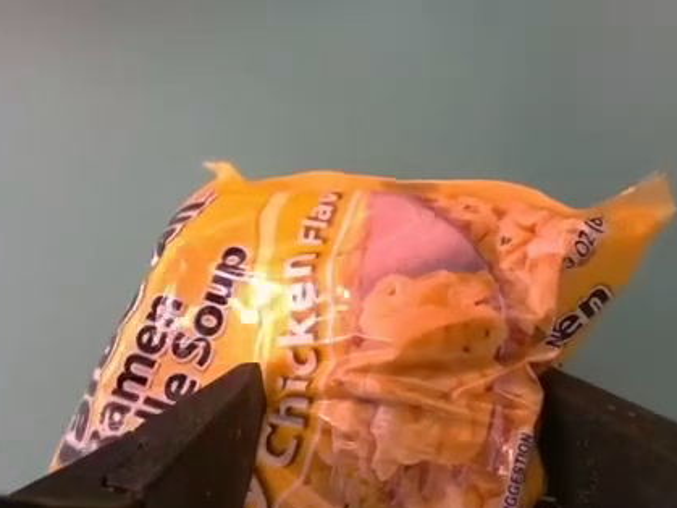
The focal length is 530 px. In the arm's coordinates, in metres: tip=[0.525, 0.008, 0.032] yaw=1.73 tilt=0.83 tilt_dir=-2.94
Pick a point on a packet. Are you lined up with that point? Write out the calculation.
Packet: at (377, 308)
Spot straight below the gripper: (397, 387)
Gap right in the picture: about -0.004 m
Gap up in the picture: about 0.007 m
Picture right, in the arm's axes = (cos(yaw), sin(yaw)) = (cos(1.73), sin(1.73)) = (-0.159, 0.987)
Picture up, in the arm's axes = (-sin(yaw), cos(yaw)) = (-0.987, -0.159)
Move = gap right * picture right + gap up * picture up = -0.004 * (-0.159, 0.987) + 0.007 * (-0.987, -0.159) = (-0.006, -0.005) m
Target = tip + move = (0.525, 0.008) + (-0.006, -0.005) = (0.519, 0.003) m
Distance to move = sqrt((-0.006)^2 + (-0.005)^2) = 0.008 m
Lined up (within 0.02 m)? 0.008 < 0.02, so yes
